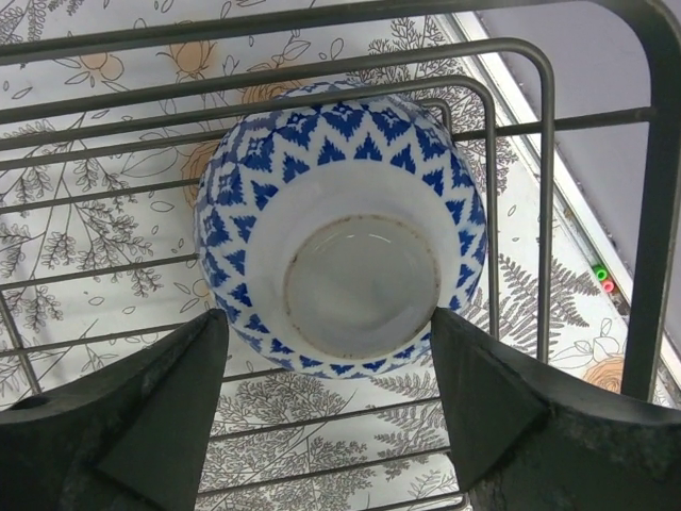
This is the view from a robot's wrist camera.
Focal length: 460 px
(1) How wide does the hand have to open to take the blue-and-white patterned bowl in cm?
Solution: 9.6 centimetres wide.
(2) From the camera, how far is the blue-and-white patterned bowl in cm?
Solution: Around 12.8 centimetres.
